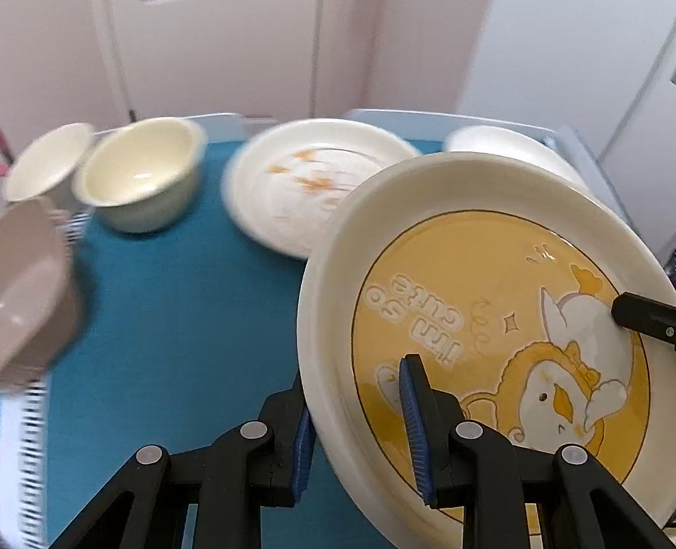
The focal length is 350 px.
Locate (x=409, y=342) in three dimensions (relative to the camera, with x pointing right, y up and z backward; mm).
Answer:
(26, -25, -126)

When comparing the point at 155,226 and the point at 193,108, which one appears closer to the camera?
the point at 155,226

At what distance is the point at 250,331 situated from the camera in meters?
0.232

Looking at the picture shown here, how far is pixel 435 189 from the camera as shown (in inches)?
5.76

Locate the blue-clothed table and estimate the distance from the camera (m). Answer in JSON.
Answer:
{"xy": [179, 326], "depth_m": 0.229}

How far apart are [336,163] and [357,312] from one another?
9.15 inches

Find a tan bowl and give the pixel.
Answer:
(8,291)

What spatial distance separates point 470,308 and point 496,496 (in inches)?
3.72

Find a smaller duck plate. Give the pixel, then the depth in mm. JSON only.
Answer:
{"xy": [305, 183], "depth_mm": 312}

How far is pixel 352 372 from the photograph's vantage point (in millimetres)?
115

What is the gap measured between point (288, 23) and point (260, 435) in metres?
1.239

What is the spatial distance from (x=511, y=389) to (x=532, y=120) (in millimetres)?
497

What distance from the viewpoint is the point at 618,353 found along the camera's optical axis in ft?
0.410

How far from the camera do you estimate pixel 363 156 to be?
1.085 ft

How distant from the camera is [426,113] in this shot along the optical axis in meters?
0.351

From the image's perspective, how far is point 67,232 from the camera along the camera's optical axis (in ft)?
0.887

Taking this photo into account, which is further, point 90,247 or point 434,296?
point 90,247

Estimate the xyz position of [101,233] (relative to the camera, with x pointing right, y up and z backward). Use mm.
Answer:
(-220, 40, -272)

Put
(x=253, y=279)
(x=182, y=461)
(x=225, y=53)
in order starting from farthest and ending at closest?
(x=225, y=53) > (x=253, y=279) > (x=182, y=461)

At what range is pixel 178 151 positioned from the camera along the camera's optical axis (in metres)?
0.293
